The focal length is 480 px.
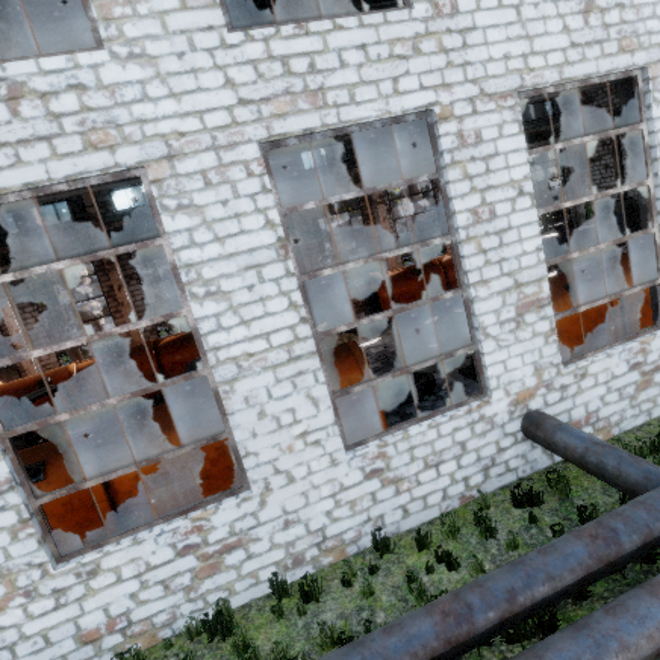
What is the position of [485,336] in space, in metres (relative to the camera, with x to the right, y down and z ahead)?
(2.82, 0.11, 8.49)

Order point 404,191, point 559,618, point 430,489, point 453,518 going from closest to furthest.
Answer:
point 559,618, point 453,518, point 430,489, point 404,191

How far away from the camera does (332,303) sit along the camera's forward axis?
25.4 metres

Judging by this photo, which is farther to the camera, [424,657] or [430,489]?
[430,489]

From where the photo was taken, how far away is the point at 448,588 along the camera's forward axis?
716cm

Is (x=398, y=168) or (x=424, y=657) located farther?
(x=398, y=168)

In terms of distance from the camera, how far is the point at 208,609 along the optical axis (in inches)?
315

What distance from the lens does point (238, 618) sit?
310 inches

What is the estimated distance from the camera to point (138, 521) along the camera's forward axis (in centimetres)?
1042

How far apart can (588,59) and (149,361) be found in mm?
18194

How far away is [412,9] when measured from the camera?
24.1 ft

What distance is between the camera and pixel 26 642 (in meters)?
7.41

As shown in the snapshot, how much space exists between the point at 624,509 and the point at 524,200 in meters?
5.17

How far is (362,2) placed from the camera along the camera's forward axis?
13.3 metres

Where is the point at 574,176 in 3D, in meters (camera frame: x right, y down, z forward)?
(15.29, -9.58, 28.80)

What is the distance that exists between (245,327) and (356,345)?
15.4 feet

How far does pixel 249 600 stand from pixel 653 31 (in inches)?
486

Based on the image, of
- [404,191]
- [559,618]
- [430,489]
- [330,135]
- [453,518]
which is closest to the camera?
[559,618]

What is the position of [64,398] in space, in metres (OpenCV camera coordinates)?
(-10.30, 2.67, 19.98)

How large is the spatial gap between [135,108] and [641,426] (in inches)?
425

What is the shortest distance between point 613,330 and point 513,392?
19.5 feet

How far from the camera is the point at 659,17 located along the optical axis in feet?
27.5

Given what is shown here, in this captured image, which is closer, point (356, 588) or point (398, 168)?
point (356, 588)
